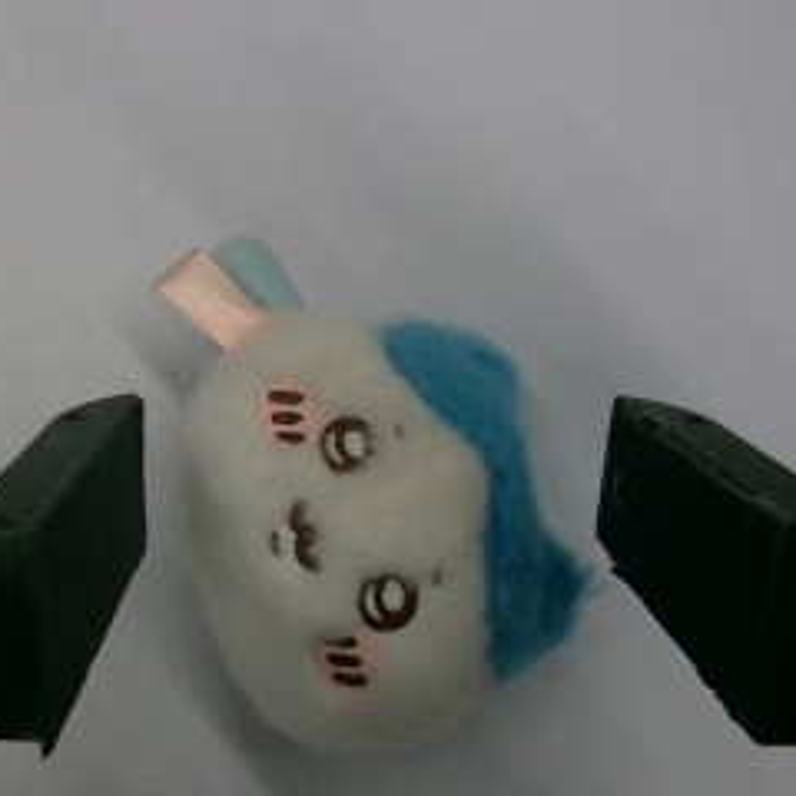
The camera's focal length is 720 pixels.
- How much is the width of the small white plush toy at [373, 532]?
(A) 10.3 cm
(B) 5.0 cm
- B
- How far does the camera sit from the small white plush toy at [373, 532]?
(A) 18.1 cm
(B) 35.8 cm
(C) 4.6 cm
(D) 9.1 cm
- D
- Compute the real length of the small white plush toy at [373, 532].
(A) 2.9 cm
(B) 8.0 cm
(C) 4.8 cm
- B
